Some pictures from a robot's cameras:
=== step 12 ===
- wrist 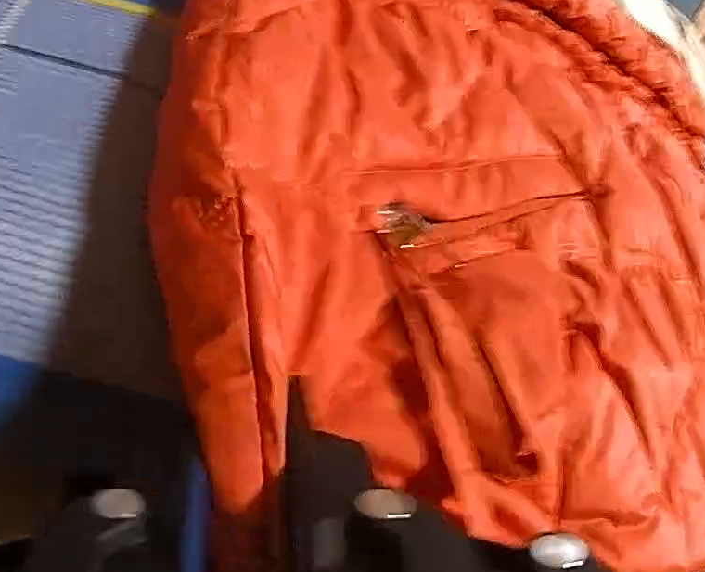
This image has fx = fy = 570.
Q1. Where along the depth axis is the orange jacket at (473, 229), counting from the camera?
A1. It's 7.3 inches away.

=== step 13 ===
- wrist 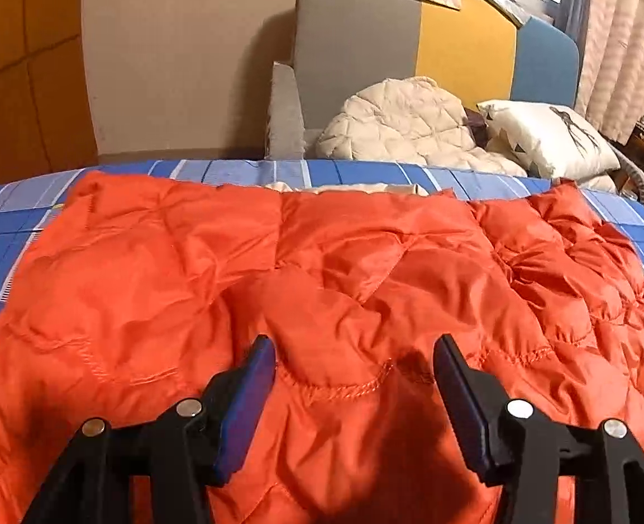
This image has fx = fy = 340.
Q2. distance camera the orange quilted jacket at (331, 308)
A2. 6.1 inches from the camera.

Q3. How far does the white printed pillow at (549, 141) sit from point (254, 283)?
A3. It's about 35.3 inches.

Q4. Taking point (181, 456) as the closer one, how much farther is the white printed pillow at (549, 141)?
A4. Roughly 26.1 inches.

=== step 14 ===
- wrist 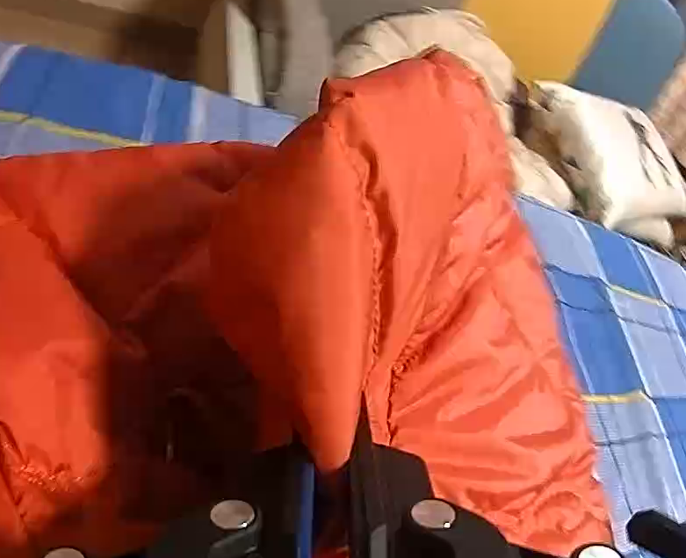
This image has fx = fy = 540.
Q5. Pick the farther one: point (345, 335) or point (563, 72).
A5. point (563, 72)

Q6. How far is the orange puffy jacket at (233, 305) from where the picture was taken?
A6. I'd estimate 4.3 inches.

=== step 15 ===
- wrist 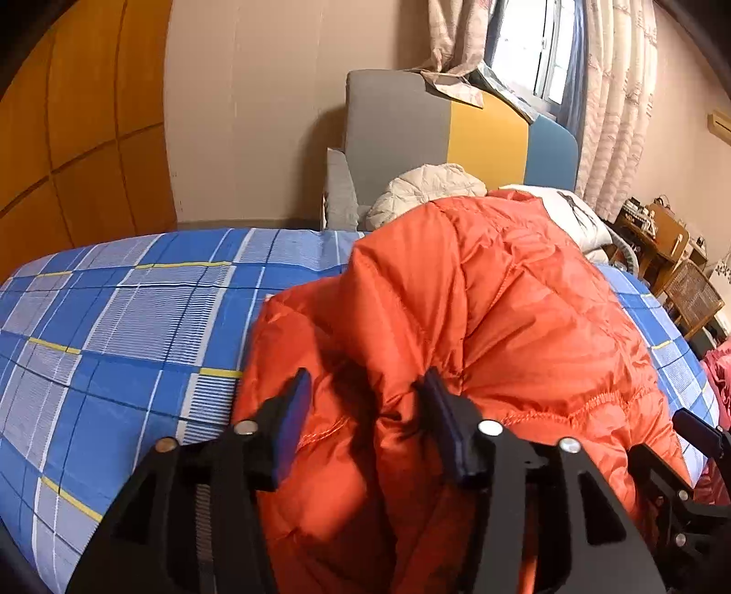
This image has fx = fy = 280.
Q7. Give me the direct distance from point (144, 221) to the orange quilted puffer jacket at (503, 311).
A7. 57.5 inches or so.

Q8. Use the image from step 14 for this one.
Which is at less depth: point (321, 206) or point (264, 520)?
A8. Point (264, 520) is closest.

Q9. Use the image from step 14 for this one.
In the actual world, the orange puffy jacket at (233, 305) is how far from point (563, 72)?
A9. Somewhere around 53.5 inches.

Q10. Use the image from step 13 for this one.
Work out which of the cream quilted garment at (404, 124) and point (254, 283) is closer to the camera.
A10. Point (254, 283) is closer.

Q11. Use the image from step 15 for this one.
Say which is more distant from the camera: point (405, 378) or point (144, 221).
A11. Point (144, 221) lies farther out.

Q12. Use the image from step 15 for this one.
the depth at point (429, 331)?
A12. Depth: 4.9 inches.

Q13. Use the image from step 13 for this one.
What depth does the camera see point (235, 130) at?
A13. About 54.3 inches from the camera.

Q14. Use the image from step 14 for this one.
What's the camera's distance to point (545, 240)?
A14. Roughly 23.9 inches.

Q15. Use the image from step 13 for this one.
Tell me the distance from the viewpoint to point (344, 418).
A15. It's roughly 4.5 inches from the lens.

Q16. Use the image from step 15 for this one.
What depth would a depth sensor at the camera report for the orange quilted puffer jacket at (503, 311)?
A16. Depth: 4.8 inches.

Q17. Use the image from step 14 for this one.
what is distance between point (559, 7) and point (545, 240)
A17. Just about 32.2 inches.

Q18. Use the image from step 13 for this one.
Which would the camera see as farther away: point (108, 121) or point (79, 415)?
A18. Point (108, 121) is the farther one.

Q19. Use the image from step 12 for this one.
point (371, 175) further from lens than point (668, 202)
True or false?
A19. false

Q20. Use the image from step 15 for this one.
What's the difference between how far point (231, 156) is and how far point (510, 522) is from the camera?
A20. The gap is 43.0 inches.

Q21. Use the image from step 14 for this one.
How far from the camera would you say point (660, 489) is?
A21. About 17.8 inches from the camera.

